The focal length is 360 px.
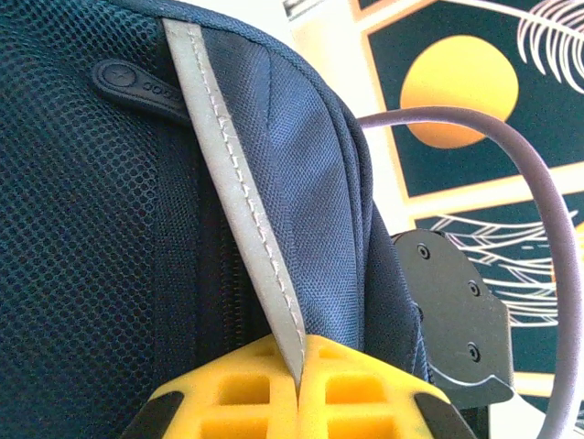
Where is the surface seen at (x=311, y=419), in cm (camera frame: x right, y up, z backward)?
(0.3, -3.2, -5.7)

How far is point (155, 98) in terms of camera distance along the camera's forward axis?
92 mm

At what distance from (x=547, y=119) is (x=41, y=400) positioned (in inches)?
26.47

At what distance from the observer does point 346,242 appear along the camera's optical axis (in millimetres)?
104

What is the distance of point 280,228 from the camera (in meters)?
0.081

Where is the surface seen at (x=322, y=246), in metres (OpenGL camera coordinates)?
(0.008, -0.007, -0.097)

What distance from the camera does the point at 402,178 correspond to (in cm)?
68.1

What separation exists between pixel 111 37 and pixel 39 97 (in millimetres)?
24

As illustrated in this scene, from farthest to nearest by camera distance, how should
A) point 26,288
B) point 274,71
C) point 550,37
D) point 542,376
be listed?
point 542,376 > point 550,37 > point 274,71 > point 26,288

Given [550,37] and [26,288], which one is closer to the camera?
[26,288]

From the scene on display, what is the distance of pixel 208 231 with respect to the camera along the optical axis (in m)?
0.090

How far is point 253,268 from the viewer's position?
0.241 ft

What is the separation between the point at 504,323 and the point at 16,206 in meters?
0.172

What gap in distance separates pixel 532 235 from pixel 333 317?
62.8 centimetres

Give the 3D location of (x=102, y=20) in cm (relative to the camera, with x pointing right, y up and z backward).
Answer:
(-4.9, 5.1, -9.2)

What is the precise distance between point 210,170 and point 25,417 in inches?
2.51

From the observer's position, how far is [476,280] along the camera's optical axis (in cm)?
15.4

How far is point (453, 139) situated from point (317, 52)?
30.9 cm

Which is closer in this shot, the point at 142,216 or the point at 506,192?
the point at 142,216

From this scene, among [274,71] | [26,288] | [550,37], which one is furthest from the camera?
[550,37]

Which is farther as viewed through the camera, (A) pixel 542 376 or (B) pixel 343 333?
(A) pixel 542 376

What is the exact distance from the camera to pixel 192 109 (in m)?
0.081

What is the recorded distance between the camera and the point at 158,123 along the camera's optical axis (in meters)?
0.096
